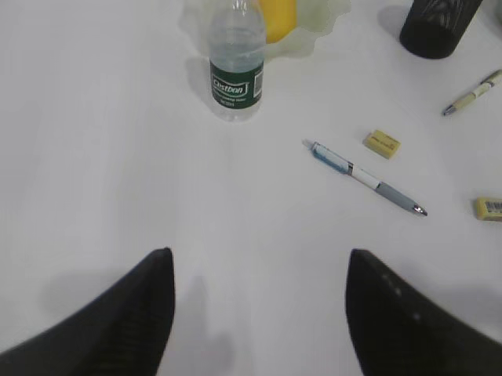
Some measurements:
| finger-to-grey pen @ (346, 168) gap | 31.5 centimetres |
| the yellow eraser @ (380, 142) depth from viewpoint | 43.2 centimetres |
| Vertical direction from the gripper's centerline to the bottle @ (238, 34) in wrist view | Up |
| lateral correction for the bottle @ (238, 34) | Left by 1.7 centimetres |
| fingers to the bottle @ (238, 34) forward along the approach axis | 28.9 centimetres |
| the yellow eraser @ (380, 142) left or right of hand | Right |
